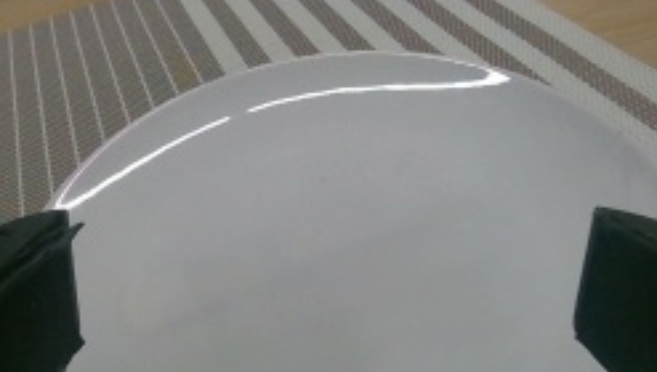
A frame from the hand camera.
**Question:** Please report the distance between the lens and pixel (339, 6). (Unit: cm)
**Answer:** 30.7 cm

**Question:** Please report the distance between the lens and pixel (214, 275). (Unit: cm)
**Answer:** 18.1 cm

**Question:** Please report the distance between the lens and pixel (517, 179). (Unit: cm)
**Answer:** 19.9 cm

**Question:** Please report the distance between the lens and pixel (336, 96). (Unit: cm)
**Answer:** 23.2 cm

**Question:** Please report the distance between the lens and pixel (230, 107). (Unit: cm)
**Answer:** 22.9 cm

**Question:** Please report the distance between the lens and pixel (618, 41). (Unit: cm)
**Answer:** 26.0 cm

